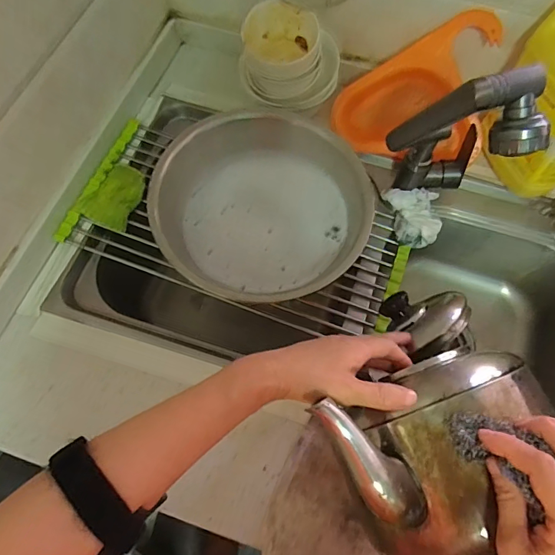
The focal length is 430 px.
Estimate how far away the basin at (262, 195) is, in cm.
56.9
